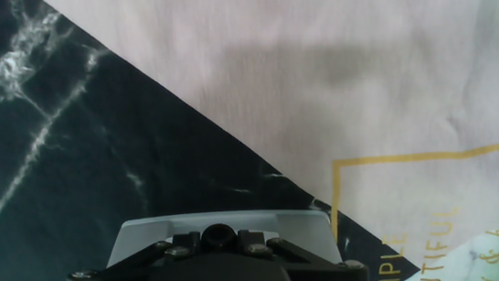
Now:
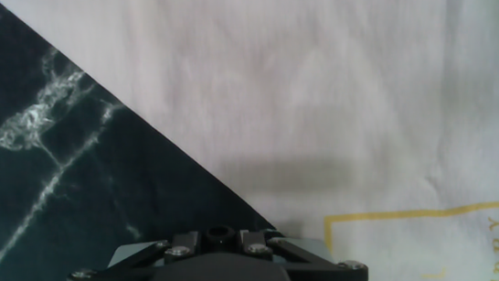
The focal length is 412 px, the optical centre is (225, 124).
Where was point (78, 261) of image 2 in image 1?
[80, 208]
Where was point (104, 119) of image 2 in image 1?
[89, 66]
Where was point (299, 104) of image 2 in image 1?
[310, 44]
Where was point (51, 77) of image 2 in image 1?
[23, 20]
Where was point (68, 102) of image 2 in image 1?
[46, 49]
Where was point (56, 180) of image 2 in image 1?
[45, 132]
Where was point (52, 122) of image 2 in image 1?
[32, 70]
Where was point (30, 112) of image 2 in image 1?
[6, 60]
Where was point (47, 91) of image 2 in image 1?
[22, 37]
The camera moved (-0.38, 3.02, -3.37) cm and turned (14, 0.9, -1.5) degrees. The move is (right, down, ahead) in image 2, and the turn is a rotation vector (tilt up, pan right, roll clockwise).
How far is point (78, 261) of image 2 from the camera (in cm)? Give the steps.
In image 1: (80, 208)
Lens distortion: small
Without the rotation = (80, 208) rotated by (-14, -0.9, 1.5) degrees = (56, 317)
Parallax in y = 317 - 261 = 56 px
Pixels from centre = 317 - 124 = 193 px
Depth = (focal length · move down - pixels from centre · move ahead) / parallax = (412 · 3.02 - 193 · (-3.37)) / 56 = (1244.24 - (-650.41)) / 56 = 1894.65 / 56 = 33.8 cm
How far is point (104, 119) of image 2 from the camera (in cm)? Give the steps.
In image 1: (89, 66)
Lens distortion: small
Without the rotation = (89, 66) rotated by (-14, -0.9, 1.5) degrees = (83, 164)
Parallax in y = 164 - 119 = 45 px
Pixels from centre = 164 - 124 = 40 px
Depth = (focal length · move down - pixels from centre · move ahead) / parallax = (412 · 3.02 - 40 · (-3.37)) / 45 = (1244.24 - (-134.8)) / 45 = 1379.04 / 45 = 30.6 cm
